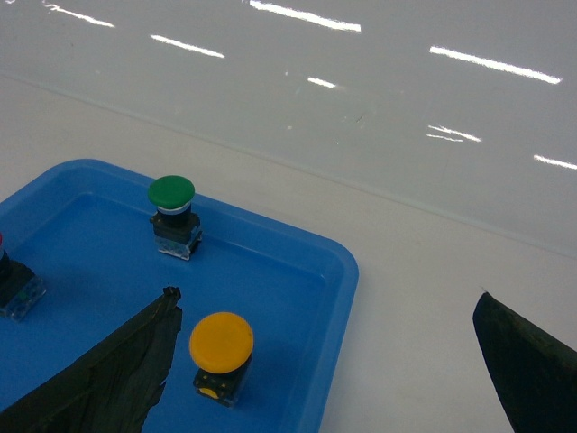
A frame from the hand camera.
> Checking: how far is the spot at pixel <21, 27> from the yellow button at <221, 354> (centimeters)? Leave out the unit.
59.8
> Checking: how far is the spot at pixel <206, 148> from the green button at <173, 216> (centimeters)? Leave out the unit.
20.3
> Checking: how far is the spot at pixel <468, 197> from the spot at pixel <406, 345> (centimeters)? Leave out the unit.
22.4
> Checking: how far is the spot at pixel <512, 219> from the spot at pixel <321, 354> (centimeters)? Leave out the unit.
32.3
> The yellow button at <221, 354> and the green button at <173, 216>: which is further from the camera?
green button
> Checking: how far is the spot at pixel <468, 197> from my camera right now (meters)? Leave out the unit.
0.446
